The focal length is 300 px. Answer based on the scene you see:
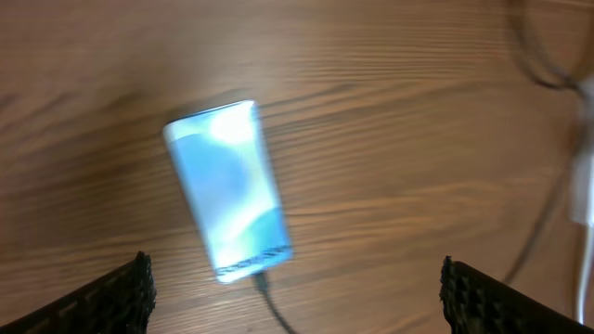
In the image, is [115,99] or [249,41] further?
[249,41]

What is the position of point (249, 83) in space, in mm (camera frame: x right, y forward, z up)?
(-43, 265, 74)

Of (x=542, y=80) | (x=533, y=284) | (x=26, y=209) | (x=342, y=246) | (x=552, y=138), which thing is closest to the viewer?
(x=26, y=209)

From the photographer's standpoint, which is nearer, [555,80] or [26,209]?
[26,209]

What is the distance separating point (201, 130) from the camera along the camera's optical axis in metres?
0.25

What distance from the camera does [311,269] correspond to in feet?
1.05

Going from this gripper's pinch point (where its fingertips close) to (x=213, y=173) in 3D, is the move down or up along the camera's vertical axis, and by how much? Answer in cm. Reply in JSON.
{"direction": "up", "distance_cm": 2.8}

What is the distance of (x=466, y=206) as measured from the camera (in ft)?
1.23

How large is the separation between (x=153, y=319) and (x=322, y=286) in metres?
0.17

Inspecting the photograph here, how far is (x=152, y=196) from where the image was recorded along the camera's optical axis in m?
0.26

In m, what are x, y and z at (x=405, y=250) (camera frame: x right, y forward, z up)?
(0.126, 0.355, -0.098)

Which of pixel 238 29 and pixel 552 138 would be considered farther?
pixel 552 138

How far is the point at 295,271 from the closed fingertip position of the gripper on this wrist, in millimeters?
230

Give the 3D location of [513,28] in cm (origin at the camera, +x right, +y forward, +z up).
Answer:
(25.1, 34.7, 16.2)

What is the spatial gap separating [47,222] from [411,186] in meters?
0.34

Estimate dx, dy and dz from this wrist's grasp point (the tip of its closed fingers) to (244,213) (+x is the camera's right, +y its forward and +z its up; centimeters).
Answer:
(-4.8, 18.1, -0.8)

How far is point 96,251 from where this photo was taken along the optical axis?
0.821ft

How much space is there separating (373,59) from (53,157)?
28.9 cm

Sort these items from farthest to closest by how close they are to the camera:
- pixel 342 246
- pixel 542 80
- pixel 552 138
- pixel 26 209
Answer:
pixel 552 138, pixel 542 80, pixel 342 246, pixel 26 209

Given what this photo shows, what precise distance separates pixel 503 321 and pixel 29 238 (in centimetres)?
30.7

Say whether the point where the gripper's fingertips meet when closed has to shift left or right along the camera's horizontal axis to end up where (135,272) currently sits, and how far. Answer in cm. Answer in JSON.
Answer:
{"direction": "left", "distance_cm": 4.6}

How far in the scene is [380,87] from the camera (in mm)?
306

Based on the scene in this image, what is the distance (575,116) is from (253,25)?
0.45m

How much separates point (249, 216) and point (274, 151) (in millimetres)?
64

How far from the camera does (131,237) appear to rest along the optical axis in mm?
257

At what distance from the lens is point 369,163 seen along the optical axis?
31.8 centimetres

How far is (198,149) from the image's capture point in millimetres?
253
